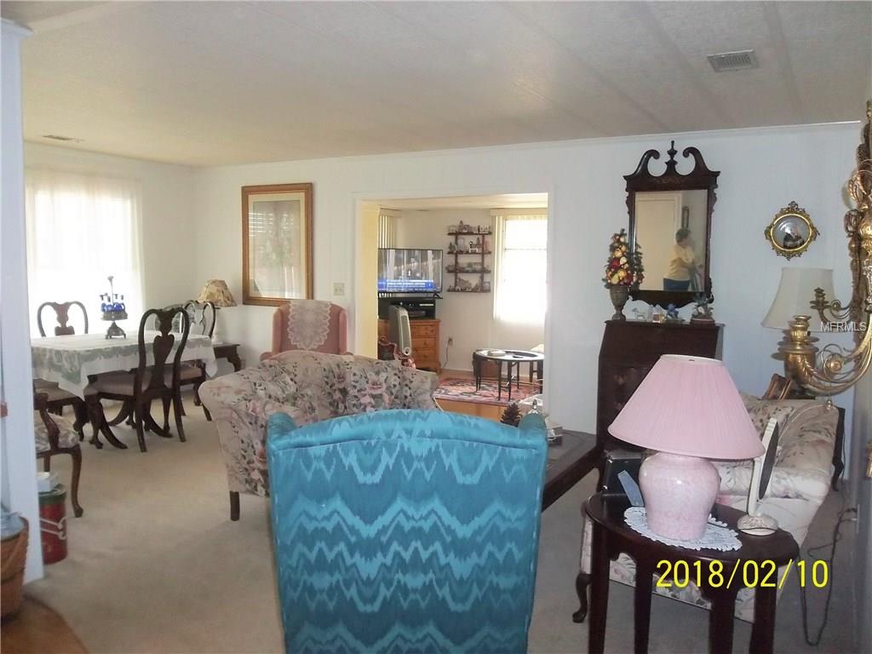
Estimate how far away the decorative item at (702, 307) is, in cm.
485.8
